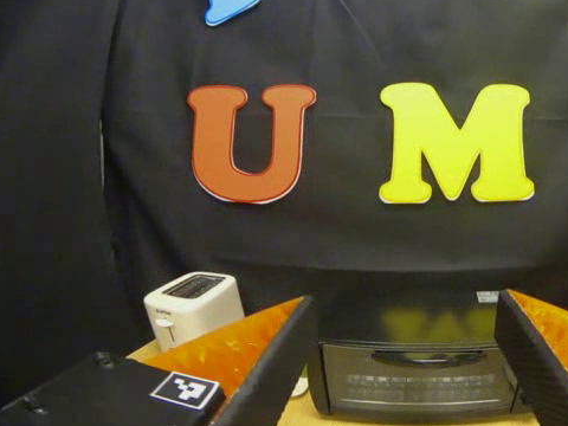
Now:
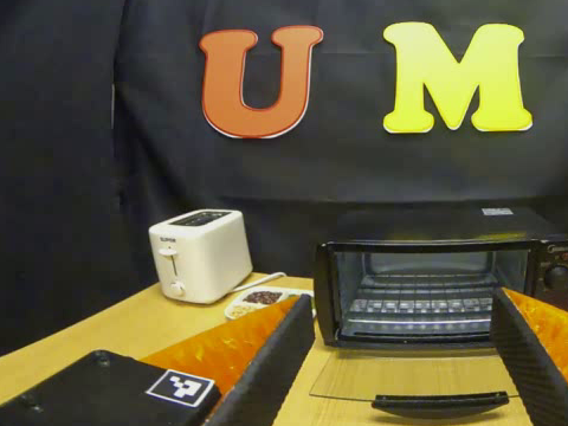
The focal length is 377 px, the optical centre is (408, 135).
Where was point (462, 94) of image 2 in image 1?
[462, 162]
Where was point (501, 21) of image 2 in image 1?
[506, 81]
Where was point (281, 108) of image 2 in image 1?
[273, 173]
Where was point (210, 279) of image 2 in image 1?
hidden
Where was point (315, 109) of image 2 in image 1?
[308, 176]
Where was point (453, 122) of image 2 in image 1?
[452, 192]
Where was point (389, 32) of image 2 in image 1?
[387, 94]
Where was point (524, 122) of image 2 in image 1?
[526, 192]
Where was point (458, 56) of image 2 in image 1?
[459, 121]
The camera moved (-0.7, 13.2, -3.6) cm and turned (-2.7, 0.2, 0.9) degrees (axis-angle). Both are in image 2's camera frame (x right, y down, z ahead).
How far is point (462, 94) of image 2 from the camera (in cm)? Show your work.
In image 1: (462, 162)
Lens distortion: too large to triangulate
Depth by eye ≈ 85.6 cm
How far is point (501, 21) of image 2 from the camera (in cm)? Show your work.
In image 1: (506, 81)
Lens distortion: too large to triangulate
Depth by eye ≈ 86.7 cm
